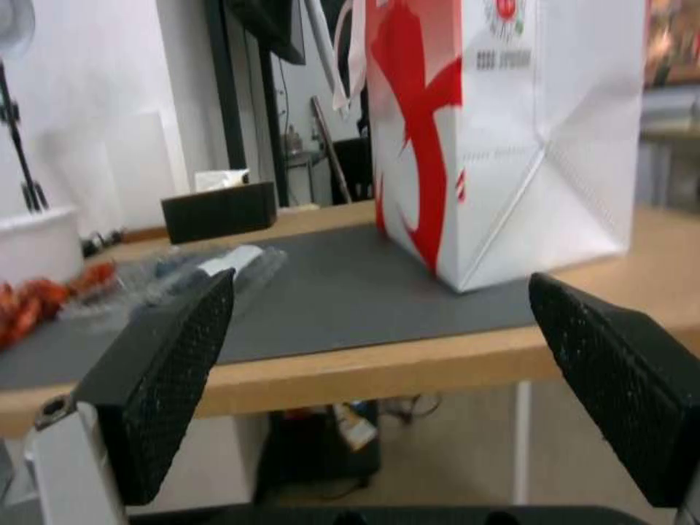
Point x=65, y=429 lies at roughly 0.06 m from the camera.
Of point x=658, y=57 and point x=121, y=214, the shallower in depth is point x=121, y=214.
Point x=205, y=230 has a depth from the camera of 0.77 m.
